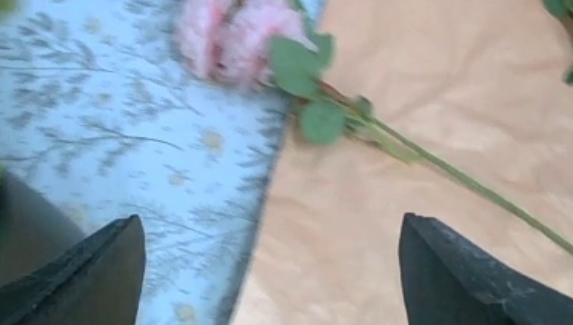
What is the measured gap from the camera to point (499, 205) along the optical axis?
0.501 metres

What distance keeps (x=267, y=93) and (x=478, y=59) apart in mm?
181

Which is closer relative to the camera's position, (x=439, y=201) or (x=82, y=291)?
(x=82, y=291)

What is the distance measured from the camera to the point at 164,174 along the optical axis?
491 mm

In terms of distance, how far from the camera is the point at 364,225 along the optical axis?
48.2 cm

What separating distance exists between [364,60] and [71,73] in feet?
0.768

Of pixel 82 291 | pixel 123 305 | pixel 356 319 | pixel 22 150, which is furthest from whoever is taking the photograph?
pixel 22 150

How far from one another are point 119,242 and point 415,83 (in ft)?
1.437

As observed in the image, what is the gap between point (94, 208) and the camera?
47.6 centimetres

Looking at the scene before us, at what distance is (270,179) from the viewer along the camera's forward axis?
1.602 ft

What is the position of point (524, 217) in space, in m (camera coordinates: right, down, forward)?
(0.178, 0.041, 0.499)

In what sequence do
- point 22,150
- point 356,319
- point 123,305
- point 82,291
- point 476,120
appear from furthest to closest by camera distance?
point 476,120 → point 22,150 → point 356,319 → point 123,305 → point 82,291

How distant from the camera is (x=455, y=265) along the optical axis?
0.353 ft

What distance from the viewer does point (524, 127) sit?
53.2 centimetres

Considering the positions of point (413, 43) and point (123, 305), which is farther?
point (413, 43)

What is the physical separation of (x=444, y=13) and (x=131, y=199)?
1.002 feet

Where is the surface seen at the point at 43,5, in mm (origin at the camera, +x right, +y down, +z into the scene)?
(-199, -129, 537)

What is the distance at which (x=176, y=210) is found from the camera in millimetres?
481

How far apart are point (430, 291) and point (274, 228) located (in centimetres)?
34.6

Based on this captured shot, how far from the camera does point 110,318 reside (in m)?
0.124

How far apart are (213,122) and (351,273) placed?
0.156m

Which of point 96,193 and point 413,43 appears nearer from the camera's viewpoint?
point 96,193

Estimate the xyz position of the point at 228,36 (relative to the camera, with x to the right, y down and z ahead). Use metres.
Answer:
(-0.042, -0.091, 0.476)
